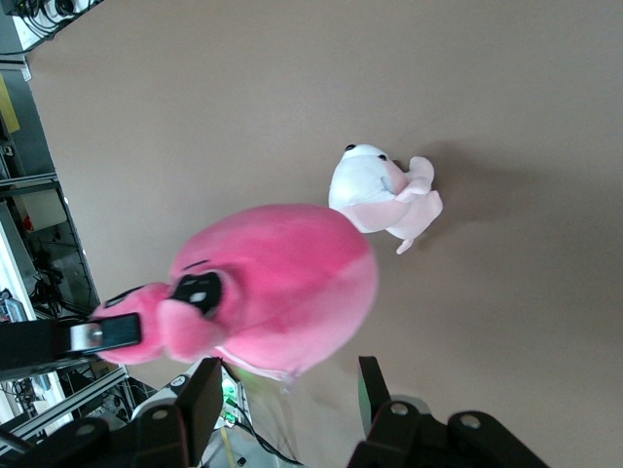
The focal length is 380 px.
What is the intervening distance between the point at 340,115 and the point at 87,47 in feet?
2.652

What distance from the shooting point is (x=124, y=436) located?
0.110m

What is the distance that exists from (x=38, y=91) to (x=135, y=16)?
64.8 centimetres

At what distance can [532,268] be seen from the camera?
0.519 metres

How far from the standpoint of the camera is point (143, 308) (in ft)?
0.563

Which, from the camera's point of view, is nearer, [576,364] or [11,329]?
[11,329]

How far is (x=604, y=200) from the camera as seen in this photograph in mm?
450

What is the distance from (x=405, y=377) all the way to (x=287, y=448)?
492mm

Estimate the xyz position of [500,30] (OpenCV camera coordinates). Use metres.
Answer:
(0.231, -0.253, 0.461)

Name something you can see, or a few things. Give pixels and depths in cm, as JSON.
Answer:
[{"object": "toy", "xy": [282, 283], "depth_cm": 16.9}]

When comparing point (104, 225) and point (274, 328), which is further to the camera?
point (104, 225)

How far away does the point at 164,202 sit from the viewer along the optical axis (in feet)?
3.268

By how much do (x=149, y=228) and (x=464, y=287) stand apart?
2.860 feet

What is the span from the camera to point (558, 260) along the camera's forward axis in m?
0.499

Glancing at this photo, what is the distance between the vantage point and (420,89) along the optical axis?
0.536 meters

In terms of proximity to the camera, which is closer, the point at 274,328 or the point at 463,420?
the point at 463,420

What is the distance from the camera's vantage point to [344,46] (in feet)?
1.913

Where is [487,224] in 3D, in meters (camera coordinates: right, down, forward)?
(0.248, -0.015, 0.538)
